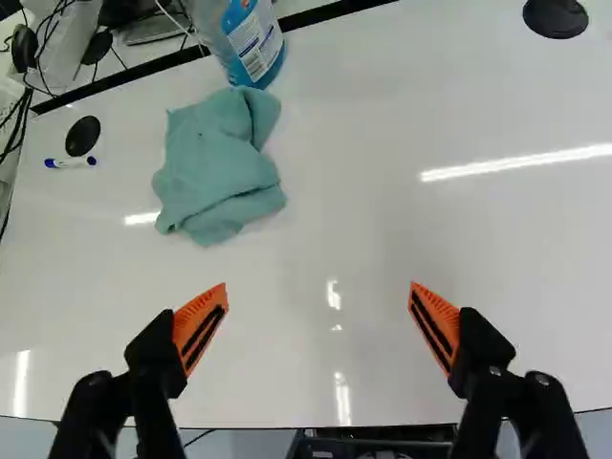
The spot at pixel (498, 378) and the black disc at pixel (82, 137) sit about 68.7 cm from each other.
The black disc at pixel (82, 137) is at a depth of 43.6 cm.
The image puts the blue-capped marker at pixel (70, 163) at a depth of 41.9 cm.
Measured from the camera, the green towel at pixel (218, 167) is 30.0 cm away.
